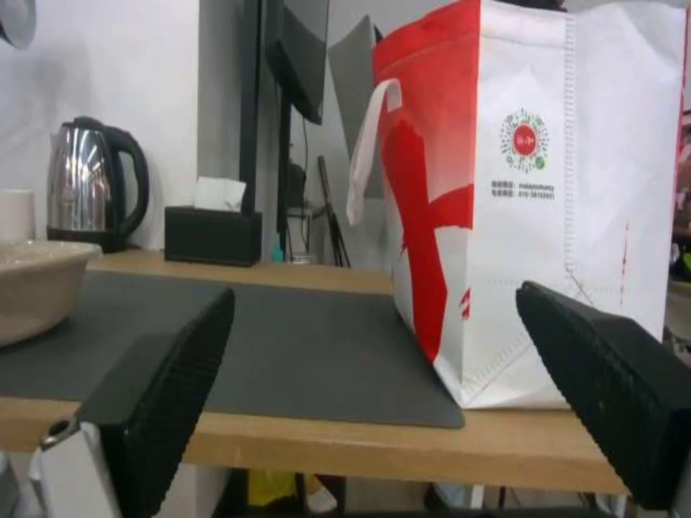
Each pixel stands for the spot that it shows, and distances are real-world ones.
| distance the spot at <269, 479> to the spot at <622, 360> | 130 centimetres |
| the spot at <535, 252> distance from the spot at <52, 491> | 33 centimetres |
| depth of the spot at <246, 179> | 100 centimetres |
| farther from viewpoint the spot at <535, 252> vs the spot at <52, 491> | the spot at <535, 252> |
| the spot at <338, 352> camera depth | 41 centimetres |
| lens-to-spot at <622, 360> distance | 8 centimetres |
| distance camera to the spot at <556, 246> | 31 centimetres |
